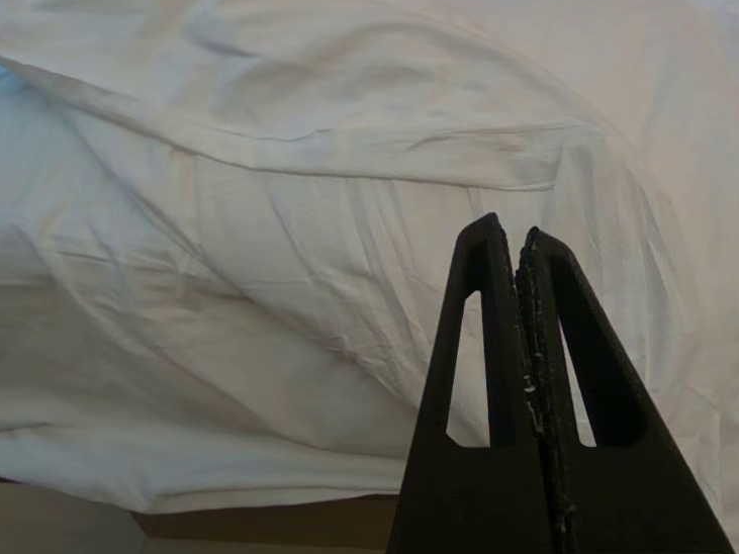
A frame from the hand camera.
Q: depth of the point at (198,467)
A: 0.565 m
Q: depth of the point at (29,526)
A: 0.908 m
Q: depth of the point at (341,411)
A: 0.488 m
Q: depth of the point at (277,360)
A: 0.480 m
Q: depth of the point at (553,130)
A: 0.374 m
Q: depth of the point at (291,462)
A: 0.537 m
